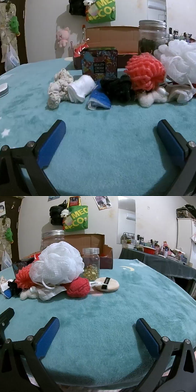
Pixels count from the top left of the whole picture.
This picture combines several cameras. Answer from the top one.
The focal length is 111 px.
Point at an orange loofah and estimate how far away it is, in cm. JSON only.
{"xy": [145, 70], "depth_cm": 13.2}
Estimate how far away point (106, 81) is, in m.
0.143
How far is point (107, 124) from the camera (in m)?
0.115
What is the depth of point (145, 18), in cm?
116.0
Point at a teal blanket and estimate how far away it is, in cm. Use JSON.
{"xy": [111, 144], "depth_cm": 9.1}
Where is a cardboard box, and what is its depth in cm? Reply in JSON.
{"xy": [111, 36], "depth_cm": 48.8}
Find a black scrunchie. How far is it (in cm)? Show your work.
Location: (118, 86)
Edges: (104, 93), (131, 87)
Span in pixels = sqrt((131 - 104)**2 + (93 - 87)**2) = 28 px
Physical span ~ 3.7 cm
Distance from the camera = focal length * physical span / span in pixels = 111 * 3.7 / 28 = 14.7 cm
